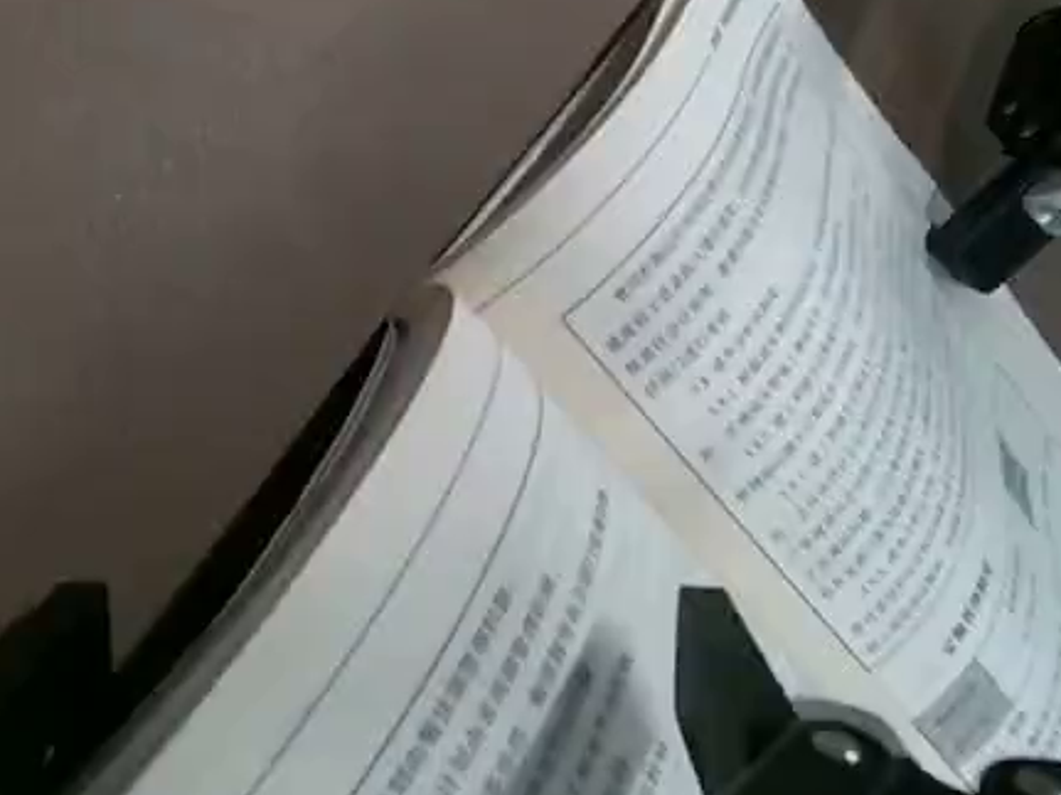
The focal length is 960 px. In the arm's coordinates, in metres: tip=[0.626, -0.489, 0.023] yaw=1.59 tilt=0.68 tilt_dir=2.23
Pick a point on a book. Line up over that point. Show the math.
Book: pixel (690, 363)
Going straight down, the gripper lands at: (401, 600)
Gap right in the image ≈ 0.068 m
Gap up in the image ≈ 0.046 m
Image right, in the arm's axes = (cos(yaw), sin(yaw)) = (cos(1.59), sin(1.59)) = (-0.019, 1.000)
Image up, in the arm's axes = (-sin(yaw), cos(yaw)) = (-1.000, -0.019)
Move = gap right * image right + gap up * image up = 0.068 * (-0.019, 1.000) + 0.046 * (-1.000, -0.019) = (-0.047, 0.067) m
New position = tip + move = (0.626, -0.489) + (-0.047, 0.067) = (0.579, -0.422) m
Distance to move = sqrt((-0.047)^2 + 0.067^2) = 0.082 m
Lined up before moving (within 0.02 m)? 0.082 >= 0.02, so no
